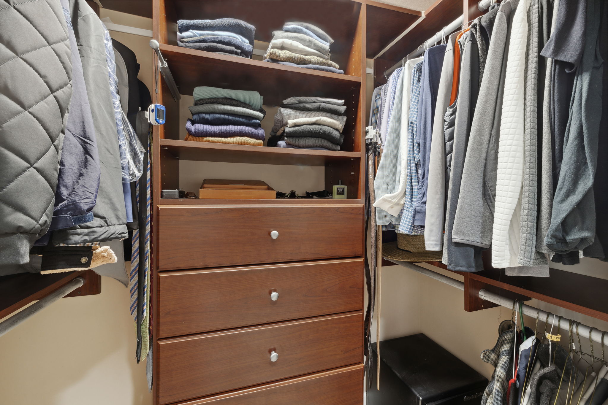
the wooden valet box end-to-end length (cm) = 24.3
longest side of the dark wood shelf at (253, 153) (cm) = 67.9
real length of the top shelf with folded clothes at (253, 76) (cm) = 65.9
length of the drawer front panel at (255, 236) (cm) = 62.2
